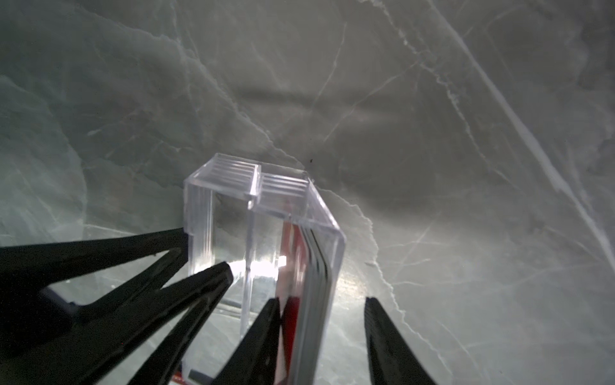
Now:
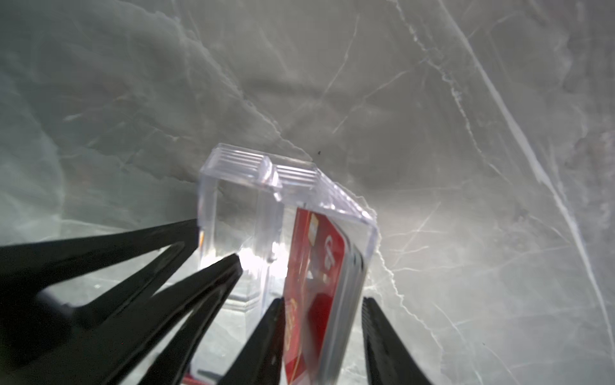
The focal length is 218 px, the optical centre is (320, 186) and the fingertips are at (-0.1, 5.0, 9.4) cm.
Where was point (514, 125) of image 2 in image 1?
[522, 127]
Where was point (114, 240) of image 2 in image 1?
[113, 244]
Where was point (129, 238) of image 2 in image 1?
[126, 243]
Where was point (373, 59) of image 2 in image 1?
[362, 65]
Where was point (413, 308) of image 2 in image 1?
[416, 326]
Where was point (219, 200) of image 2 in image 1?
[216, 208]
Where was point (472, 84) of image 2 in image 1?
[471, 85]
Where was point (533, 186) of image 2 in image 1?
[549, 194]
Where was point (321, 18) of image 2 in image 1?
[309, 29]
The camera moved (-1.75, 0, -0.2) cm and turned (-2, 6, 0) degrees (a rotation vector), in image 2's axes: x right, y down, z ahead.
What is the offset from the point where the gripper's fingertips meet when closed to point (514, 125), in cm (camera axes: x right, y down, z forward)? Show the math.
In image 1: (522, 127)
Lens distortion: small
With the camera's turn undone = (522, 127) rotated by (2, -6, 0) degrees = (485, 124)
Disparity in x = 485 - 514 = -29 px
Pixels from centre = 485 - 320 = 165 px
Depth = (focal length * move right - pixels from centre * move ahead) / disparity = (218 * (-1.75) - 165 * (-0.2)) / (-29) = (-381.5 - (-33)) / (-29) = -348.5 / (-29) = 12.0 cm
Right of the camera ≈ 10.7 cm
Down from the camera ≈ -3.2 cm
From the fingertips = (right, down, depth) - fingertips = (10.7, -3.2, 12.0) - (-0.1, 5.0, 9.4) = (10.8, -8.2, 2.6) cm
Would closing now pinch that exact spot? no
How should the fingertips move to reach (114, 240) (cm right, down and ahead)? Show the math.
In image 1: (113, 244)
Lens distortion: small
With the camera's turn undone = (113, 244) rotated by (2, -6, 0) degrees = (67, 242)
Disparity in x = 67 - 114 = -47 px
Pixels from centre = 67 - 320 = -253 px
Depth = (focal length * move right - pixels from centre * move ahead) / disparity = (218 * (-1.75) - (-253) * (-0.2)) / (-47) = (-381.5 - 50.6) / (-47) = -432.1 / (-47) = 9.2 cm
Right of the camera ≈ -8.8 cm
Down from the camera ≈ 2.1 cm
From the fingertips = (right, down, depth) - fingertips = (-8.8, 2.1, 9.2) - (-0.1, 5.0, 9.4) = (-8.7, -2.9, -0.2) cm
Would closing now pinch that exact spot? no
